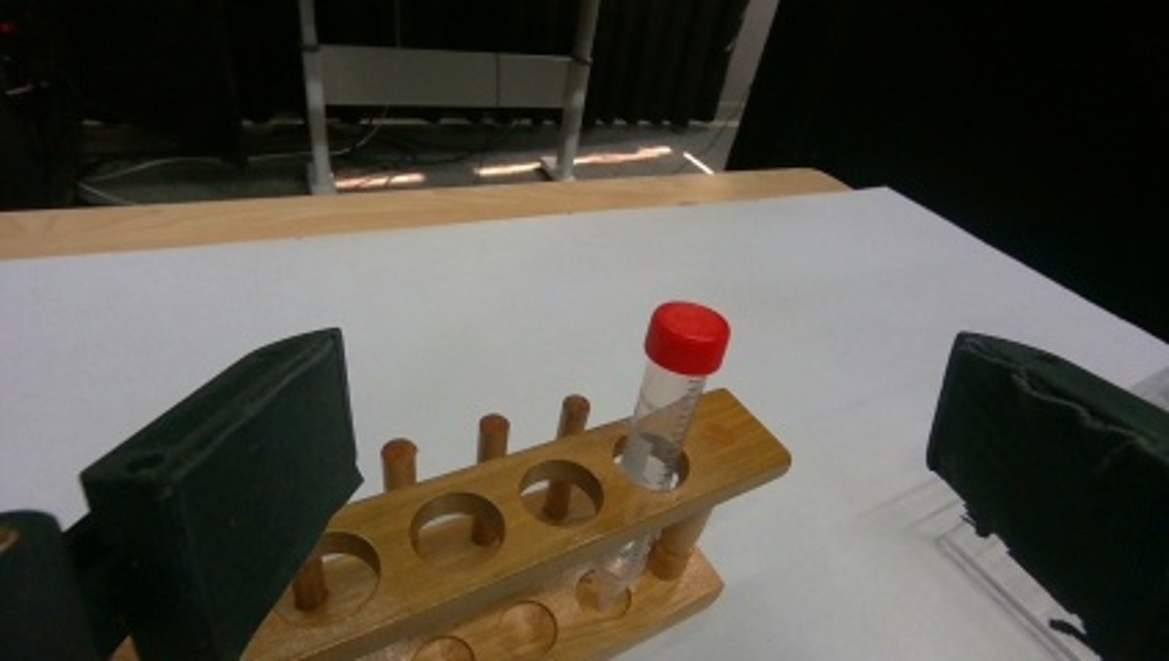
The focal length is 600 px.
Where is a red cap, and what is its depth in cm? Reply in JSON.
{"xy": [687, 337], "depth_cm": 14.9}
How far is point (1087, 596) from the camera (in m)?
0.064
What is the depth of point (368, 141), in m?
1.976
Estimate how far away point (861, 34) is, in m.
1.329
